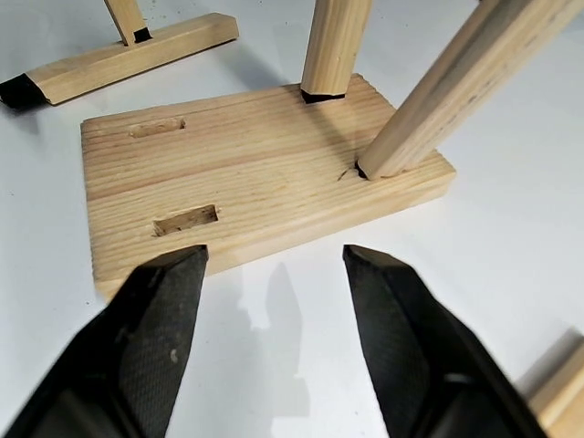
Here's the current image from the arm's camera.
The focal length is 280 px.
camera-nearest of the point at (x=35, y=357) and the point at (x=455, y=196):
The point at (x=35, y=357).
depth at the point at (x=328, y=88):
22 cm.
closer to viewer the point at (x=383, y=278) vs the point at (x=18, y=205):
The point at (x=383, y=278).
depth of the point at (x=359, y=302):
9 cm.
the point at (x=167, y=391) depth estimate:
7 cm.
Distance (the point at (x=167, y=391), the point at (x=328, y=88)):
22 cm.
